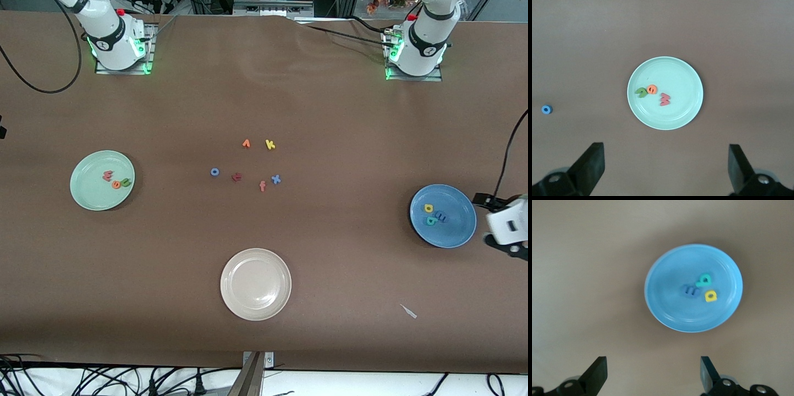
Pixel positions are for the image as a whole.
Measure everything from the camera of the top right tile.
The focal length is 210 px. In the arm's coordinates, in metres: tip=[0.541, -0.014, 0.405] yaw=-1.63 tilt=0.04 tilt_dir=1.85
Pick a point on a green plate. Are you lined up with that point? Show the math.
Green plate: pixel (681, 71)
Spot straight below the gripper: (682, 74)
Error right in the image ≈ -0.002 m
Error up in the image ≈ 0.010 m
Image right, in the arm's axes = (cos(yaw), sin(yaw)) = (cos(-1.63), sin(-1.63)) = (-0.059, -0.998)
Image up, in the arm's axes = (-sin(yaw), cos(yaw)) = (0.998, -0.059)
Move = error right * image right + error up * image up = -0.002 * (-0.059, -0.998) + 0.010 * (0.998, -0.059) = (0.010, 0.001) m
Goal = tip + move = (0.541, -0.014) + (0.010, 0.001) = (0.551, -0.013) m
Distance to move = sqrt(0.010^2 + 0.001^2) = 0.010 m
Lined up (within 0.02 m)? 0.010 < 0.02, so yes
